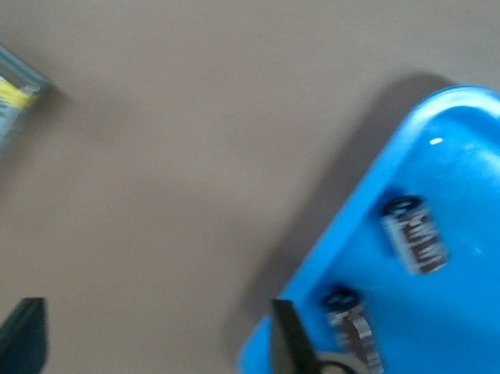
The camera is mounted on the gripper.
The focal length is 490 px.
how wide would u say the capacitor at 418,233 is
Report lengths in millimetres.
29 mm

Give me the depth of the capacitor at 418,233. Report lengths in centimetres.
31.1 cm

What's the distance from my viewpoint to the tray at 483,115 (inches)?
11.5 in

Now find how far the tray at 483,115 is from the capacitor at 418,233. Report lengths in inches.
3.3 in

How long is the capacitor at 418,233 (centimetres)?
5.3 cm

